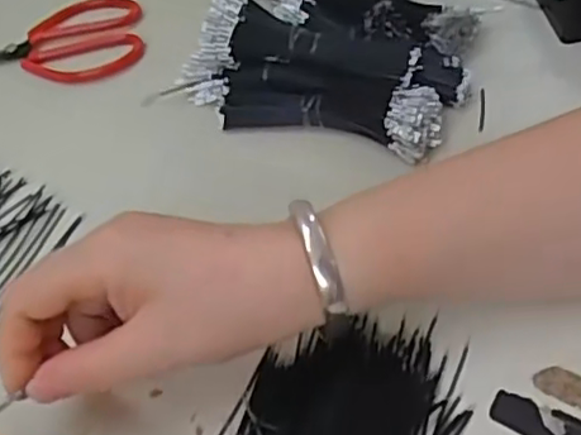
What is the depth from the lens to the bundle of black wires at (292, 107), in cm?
45.5
